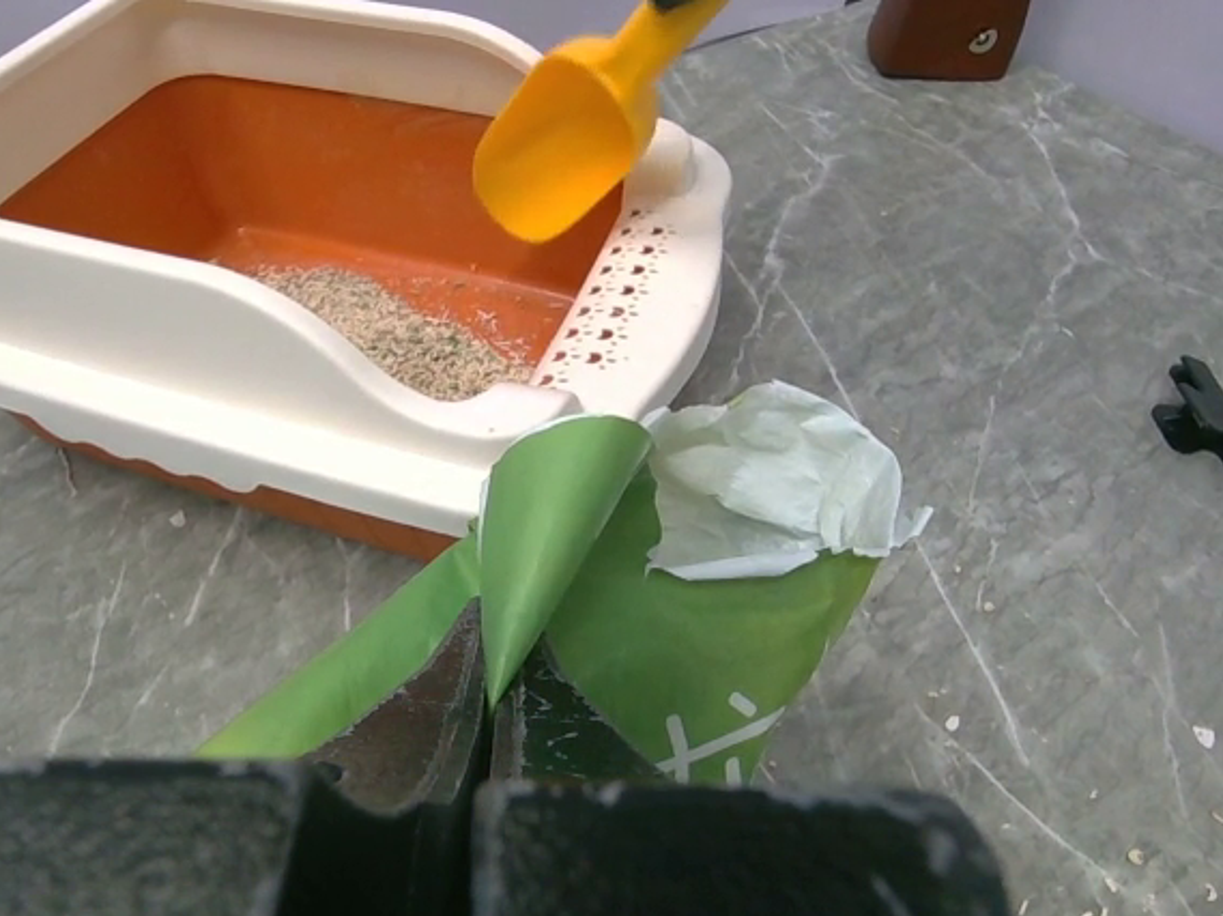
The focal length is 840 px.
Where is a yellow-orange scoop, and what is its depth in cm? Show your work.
Position in the image: (574, 127)
Endpoints: (542, 59), (650, 141)
Size in pixels = sqrt((650 - 542)**2 + (141 - 59)**2) = 136 px
Actual size ~ 5.6 cm
Distance = focal length * actual size / size in pixels = 840 * 5.6 / 136 = 34.6 cm
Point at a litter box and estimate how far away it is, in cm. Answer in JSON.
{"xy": [125, 263], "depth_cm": 31.2}
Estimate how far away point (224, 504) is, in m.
0.458
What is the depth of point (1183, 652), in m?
0.385
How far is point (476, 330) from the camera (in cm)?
52.1
